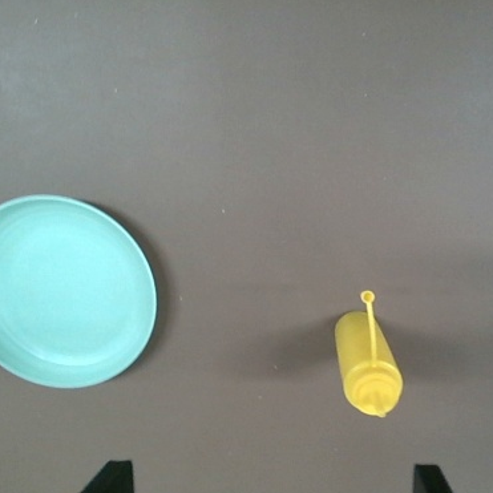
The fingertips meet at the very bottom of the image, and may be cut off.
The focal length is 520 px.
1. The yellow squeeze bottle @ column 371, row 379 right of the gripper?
Yes
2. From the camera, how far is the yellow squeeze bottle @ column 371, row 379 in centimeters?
Roughly 40.9 cm
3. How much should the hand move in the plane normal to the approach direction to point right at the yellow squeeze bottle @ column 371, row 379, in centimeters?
6.1 cm right; 3.8 cm down
